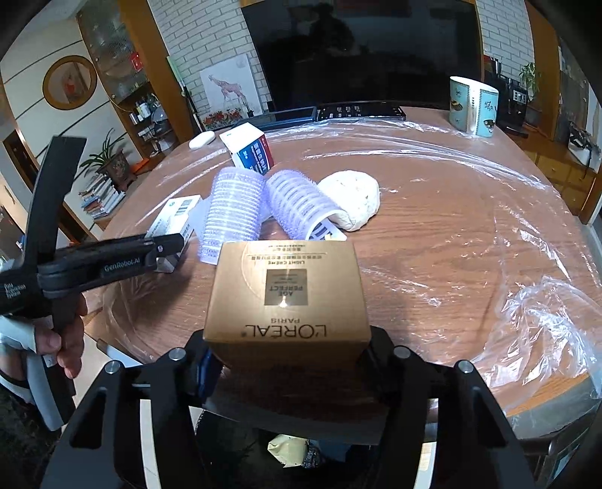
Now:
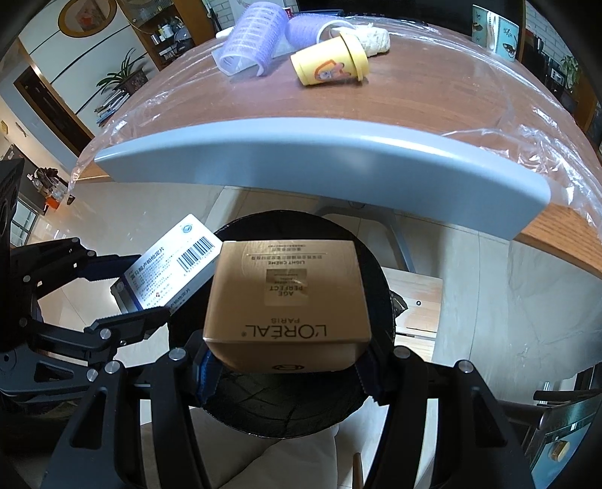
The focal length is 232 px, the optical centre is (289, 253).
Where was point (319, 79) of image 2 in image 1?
hidden
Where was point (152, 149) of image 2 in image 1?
hidden
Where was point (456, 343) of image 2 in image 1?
hidden
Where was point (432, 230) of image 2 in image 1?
hidden
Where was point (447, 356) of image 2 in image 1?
hidden
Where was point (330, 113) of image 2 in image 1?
hidden
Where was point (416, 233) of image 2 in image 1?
hidden
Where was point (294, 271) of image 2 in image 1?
moved
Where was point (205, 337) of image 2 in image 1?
on the gripper
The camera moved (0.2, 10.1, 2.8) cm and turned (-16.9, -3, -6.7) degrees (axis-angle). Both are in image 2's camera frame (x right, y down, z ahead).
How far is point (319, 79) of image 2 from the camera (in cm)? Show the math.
Same point in image 1: hidden, so can't triangulate
Depth by eye: about 11.2 cm
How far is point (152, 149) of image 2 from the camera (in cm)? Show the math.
Same point in image 1: hidden, so can't triangulate
Depth by eye: about 10.6 cm
